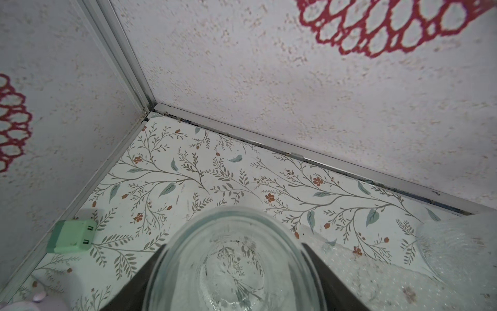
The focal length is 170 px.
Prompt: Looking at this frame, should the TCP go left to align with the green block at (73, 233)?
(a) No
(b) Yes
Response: (b) Yes

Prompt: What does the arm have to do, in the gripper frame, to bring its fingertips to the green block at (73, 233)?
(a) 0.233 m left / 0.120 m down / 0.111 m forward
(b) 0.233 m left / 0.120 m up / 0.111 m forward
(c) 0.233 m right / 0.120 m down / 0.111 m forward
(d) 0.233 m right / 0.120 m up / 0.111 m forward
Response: (a) 0.233 m left / 0.120 m down / 0.111 m forward

